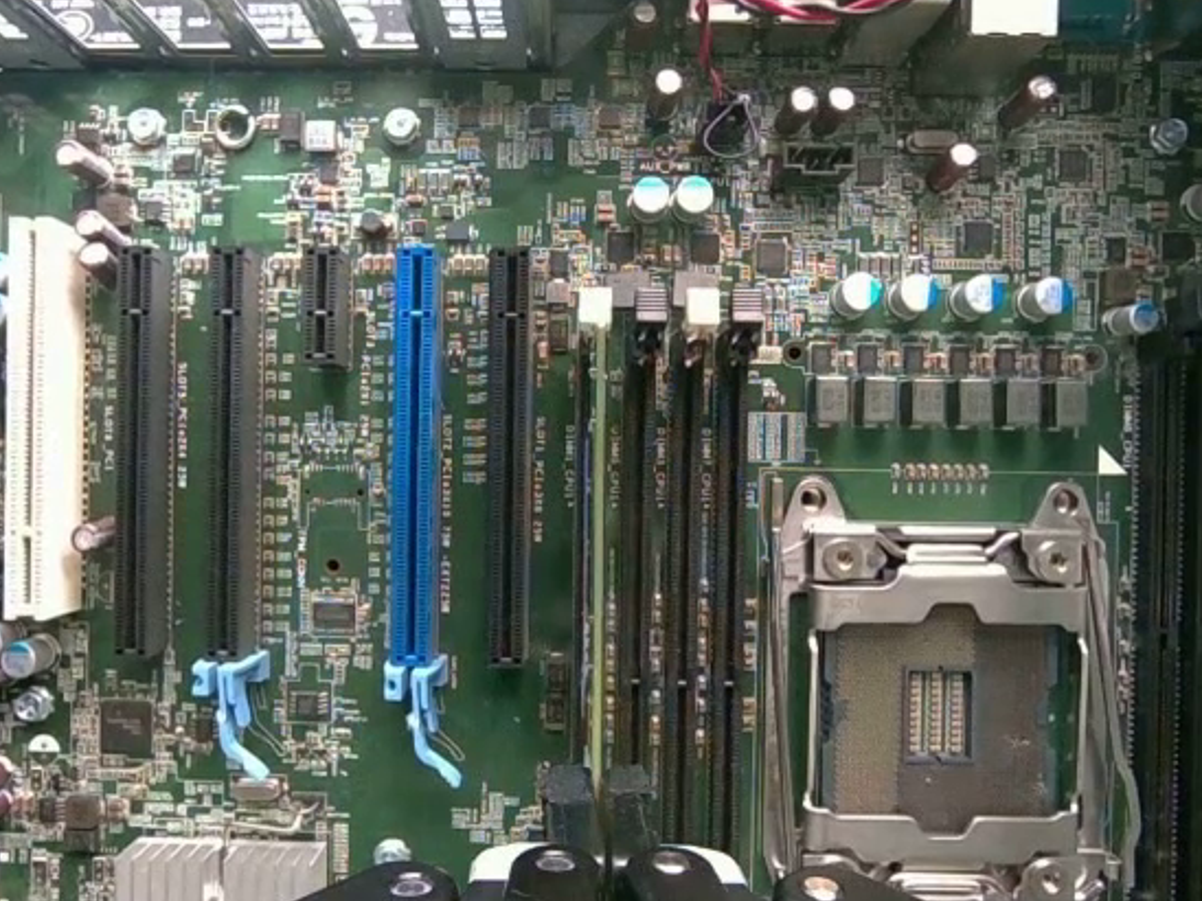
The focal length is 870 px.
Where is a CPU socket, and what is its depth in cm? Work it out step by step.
Position in the image: (942, 698)
Endpoints: (768, 708), (1114, 714)
Size in the image = sqrt((1114 - 768)^2 + (714 - 708)^2) = 346 px
Actual size: about 7.8 cm
Distance from the camera = focal length * actual size / size in the image = 870 * 7.8 / 346 = 19.6 cm
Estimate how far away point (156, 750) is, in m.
0.196
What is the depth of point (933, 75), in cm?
18.4
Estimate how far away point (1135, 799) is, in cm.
18.6
